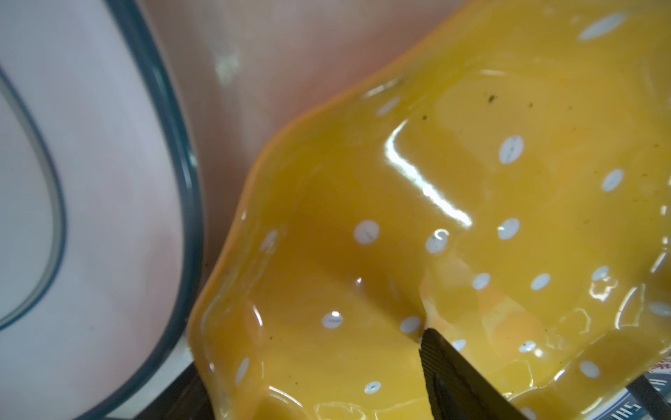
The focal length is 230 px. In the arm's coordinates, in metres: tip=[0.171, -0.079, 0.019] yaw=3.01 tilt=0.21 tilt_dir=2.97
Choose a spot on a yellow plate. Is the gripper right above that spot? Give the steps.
Yellow plate: at (460, 202)
Spot straight below the gripper: (328, 341)
Gap right in the picture ≈ 0.045 m
Gap up in the picture ≈ 0.053 m
Picture right, in the arm's axes = (cos(yaw), sin(yaw)) = (cos(3.01), sin(3.01)) = (-0.991, 0.131)
Picture up, in the arm's axes = (-sin(yaw), cos(yaw)) = (-0.131, -0.991)
Move = gap right × picture right + gap up × picture up = 0.045 × (-0.991, 0.131) + 0.053 × (-0.131, -0.991) = (-0.052, -0.047) m
Target = tip + move = (0.171, -0.079) + (-0.052, -0.047) = (0.119, -0.126) m
Distance to move = √((-0.052)² + (-0.047)²) = 0.070 m
Lined up (within 0.02 m)? 0.070 ≥ 0.02, so no
